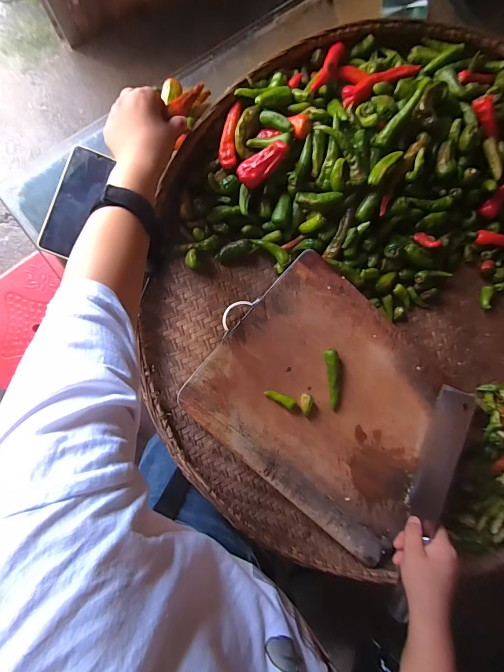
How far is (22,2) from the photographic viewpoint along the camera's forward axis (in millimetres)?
1029

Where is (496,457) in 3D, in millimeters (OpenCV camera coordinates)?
(361, 179, 462)

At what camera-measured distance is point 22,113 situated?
106.4cm

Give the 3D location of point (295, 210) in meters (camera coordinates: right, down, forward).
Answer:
(0.062, -0.178, 0.443)

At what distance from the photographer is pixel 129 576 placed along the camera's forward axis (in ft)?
0.477

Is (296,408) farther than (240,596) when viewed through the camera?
Yes

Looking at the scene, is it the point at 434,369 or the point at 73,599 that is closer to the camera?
the point at 73,599

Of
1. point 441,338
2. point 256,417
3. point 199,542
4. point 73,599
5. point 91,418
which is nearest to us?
point 73,599

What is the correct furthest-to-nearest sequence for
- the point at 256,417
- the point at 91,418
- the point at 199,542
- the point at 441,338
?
the point at 441,338 → the point at 256,417 → the point at 199,542 → the point at 91,418

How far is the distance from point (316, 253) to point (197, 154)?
0.214m

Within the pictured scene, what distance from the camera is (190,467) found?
0.427 metres

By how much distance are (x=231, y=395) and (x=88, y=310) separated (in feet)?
0.825

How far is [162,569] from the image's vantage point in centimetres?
16.5

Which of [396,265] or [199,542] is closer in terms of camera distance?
[199,542]

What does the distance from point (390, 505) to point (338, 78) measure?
2.047ft

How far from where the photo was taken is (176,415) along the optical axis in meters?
0.451

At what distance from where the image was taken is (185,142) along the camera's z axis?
0.418 metres

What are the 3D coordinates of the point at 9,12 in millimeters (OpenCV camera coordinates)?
(-802, -1071, 1033)

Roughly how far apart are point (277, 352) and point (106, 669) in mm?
358

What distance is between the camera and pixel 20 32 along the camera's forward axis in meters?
1.049

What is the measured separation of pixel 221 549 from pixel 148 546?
0.097 m

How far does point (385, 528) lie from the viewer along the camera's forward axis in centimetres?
45.9

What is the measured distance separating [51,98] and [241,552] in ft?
4.783
